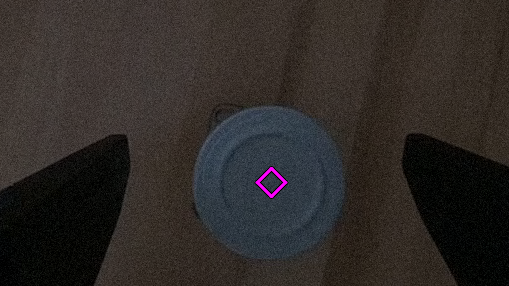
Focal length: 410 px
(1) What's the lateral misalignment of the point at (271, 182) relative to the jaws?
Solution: Right by 0.003 m
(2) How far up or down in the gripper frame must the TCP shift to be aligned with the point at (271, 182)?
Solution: Down by 0.010 m
